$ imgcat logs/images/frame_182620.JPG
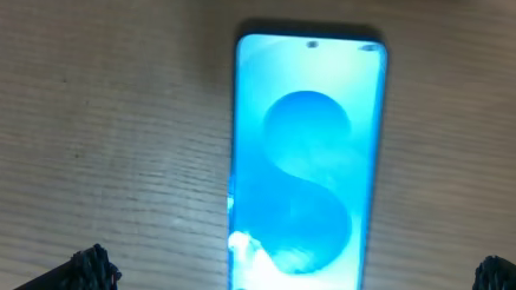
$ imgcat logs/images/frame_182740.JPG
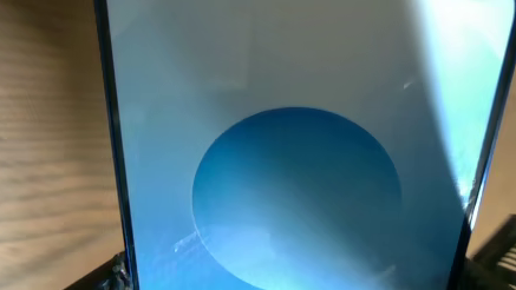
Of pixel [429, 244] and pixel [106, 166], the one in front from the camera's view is pixel [429, 244].
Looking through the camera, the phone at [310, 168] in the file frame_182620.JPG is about 19.7 cm away.
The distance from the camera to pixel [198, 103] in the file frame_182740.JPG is 7.5 cm.
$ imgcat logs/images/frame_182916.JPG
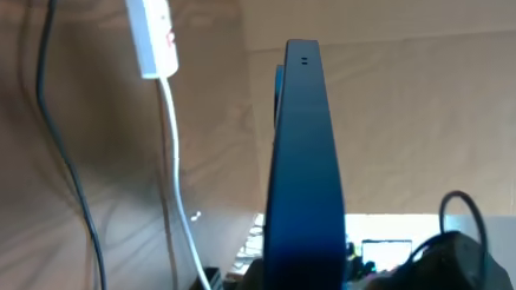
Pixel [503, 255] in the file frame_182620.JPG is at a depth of 21.6 cm.
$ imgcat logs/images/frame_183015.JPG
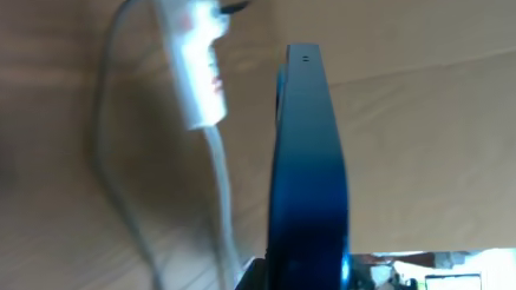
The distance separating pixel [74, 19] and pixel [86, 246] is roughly 19.2 cm.
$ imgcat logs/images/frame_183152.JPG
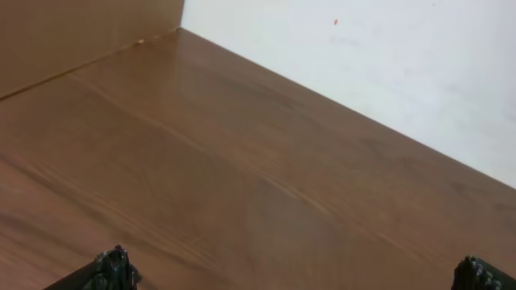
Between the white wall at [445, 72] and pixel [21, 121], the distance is 73.9 cm.
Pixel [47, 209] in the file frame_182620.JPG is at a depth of 21.6 cm.
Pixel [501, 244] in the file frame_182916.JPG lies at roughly 313.0 cm from the camera.
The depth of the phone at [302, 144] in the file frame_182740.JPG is 7.5 cm.
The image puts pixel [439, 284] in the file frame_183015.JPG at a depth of 245.3 cm.
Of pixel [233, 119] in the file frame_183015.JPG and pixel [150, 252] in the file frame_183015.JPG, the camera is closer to pixel [150, 252] in the file frame_183015.JPG.
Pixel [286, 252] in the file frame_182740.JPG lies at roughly 8.4 cm from the camera.
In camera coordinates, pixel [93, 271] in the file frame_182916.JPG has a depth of 39.3 cm.
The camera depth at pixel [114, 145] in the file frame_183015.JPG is 36.8 cm.
